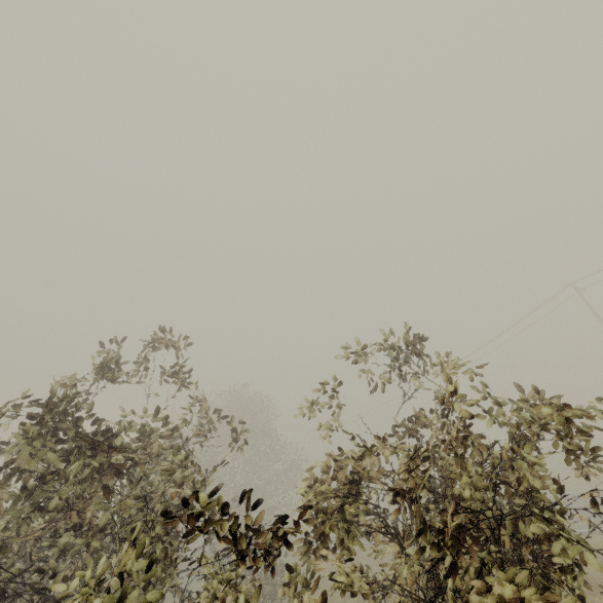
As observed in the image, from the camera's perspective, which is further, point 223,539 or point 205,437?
point 205,437

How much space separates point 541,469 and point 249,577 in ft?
49.6

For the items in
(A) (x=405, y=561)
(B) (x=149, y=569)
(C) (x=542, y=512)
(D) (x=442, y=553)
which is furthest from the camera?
(A) (x=405, y=561)

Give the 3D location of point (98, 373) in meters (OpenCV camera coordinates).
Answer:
(-3.15, 1.14, 5.13)

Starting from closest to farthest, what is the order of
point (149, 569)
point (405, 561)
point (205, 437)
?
point (149, 569) < point (405, 561) < point (205, 437)

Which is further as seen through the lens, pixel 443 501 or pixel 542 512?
pixel 443 501

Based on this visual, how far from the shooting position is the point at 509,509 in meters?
2.72

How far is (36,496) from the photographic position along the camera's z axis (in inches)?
155

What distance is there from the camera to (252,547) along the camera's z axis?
14482 mm

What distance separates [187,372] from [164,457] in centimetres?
150

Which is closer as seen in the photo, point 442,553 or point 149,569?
point 149,569

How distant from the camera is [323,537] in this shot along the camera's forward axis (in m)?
3.21

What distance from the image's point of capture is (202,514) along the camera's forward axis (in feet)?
5.14

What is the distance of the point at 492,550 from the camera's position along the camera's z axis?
7.78 ft

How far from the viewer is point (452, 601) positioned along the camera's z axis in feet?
6.36

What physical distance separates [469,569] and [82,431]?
4.31 metres

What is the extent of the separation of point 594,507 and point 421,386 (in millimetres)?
1664

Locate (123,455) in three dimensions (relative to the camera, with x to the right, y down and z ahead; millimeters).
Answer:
(-2447, 2145, 4587)

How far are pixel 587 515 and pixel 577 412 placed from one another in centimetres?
1896

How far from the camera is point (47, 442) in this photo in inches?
158

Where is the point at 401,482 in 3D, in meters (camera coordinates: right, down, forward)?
(1.12, 2.05, 3.72)

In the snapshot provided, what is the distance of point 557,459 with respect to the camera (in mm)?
31626
